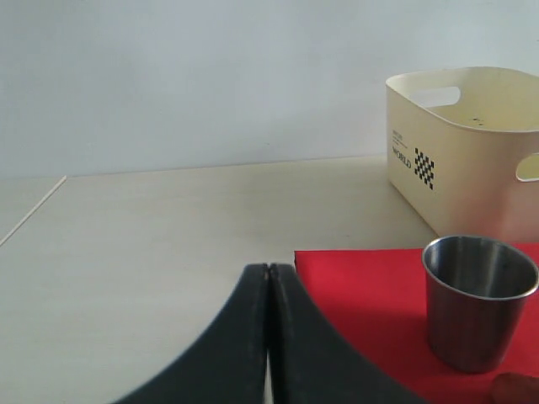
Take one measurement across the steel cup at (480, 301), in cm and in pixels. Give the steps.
Physical size ~ 9.9 cm
Edges: (480, 236), (480, 373)
Size in the image = 373 - 236 = 137 px
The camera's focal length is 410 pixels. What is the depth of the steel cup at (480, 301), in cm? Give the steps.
Distance from the camera = focal length * physical size / size in the image = 410 * 9.9 / 137 = 29.6 cm
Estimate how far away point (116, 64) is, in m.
0.612
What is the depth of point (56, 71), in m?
0.618
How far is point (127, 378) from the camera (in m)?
0.335
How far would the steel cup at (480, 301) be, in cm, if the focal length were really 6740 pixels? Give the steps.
Distance from the camera = focal length * physical size / size in the image = 6740 * 9.9 / 137 = 487.1 cm
